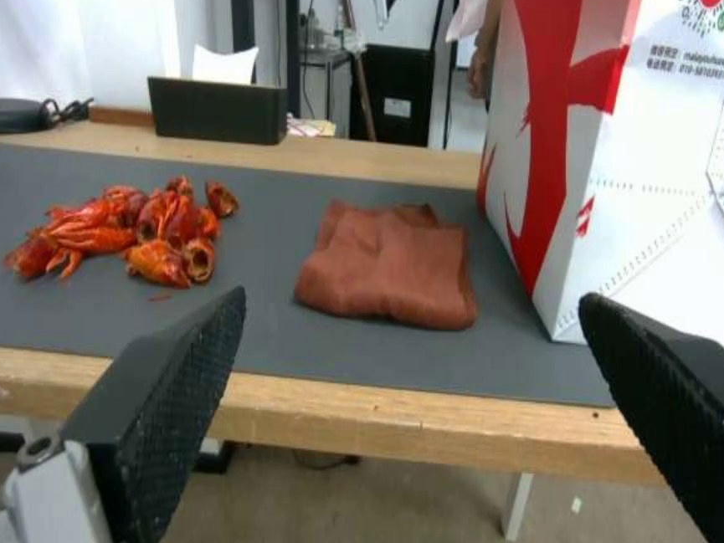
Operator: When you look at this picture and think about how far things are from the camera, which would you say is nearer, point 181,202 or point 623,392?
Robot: Point 623,392.
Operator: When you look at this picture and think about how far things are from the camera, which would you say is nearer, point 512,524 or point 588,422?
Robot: Point 588,422.
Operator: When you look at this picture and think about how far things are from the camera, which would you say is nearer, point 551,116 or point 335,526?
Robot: Point 551,116.
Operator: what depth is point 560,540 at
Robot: 109.9 cm.
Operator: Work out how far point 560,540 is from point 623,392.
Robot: 123.6 cm.
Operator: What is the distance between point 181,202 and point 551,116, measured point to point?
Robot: 35.9 cm.
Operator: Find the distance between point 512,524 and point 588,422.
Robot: 97.8 cm.
